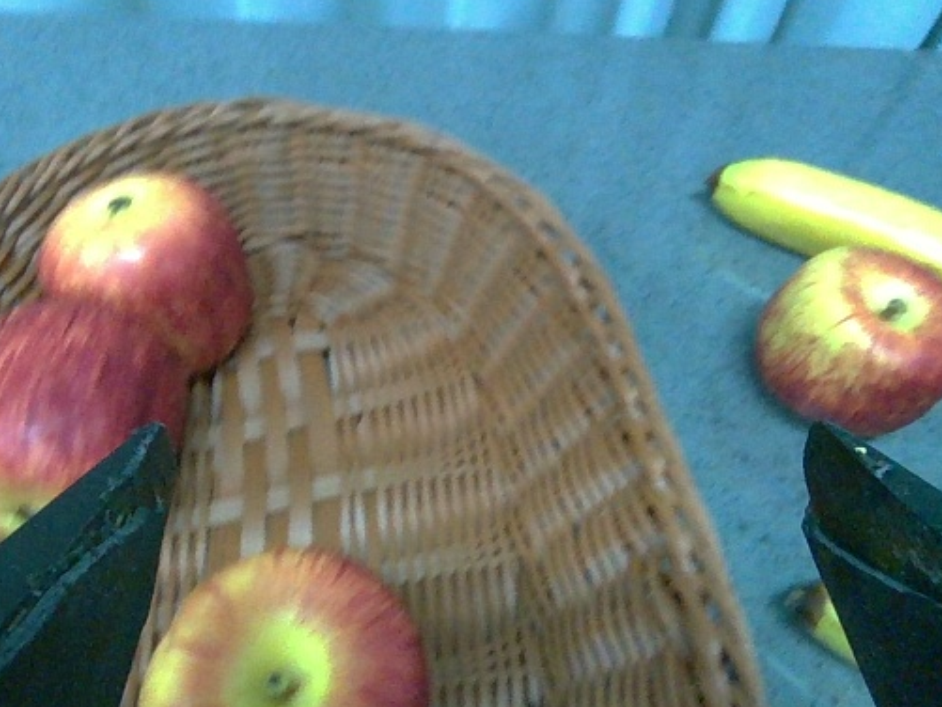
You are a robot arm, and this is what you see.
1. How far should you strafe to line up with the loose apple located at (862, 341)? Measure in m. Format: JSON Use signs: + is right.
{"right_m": 0.150}
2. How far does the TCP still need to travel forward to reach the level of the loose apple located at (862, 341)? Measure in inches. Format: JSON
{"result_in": 5.4}
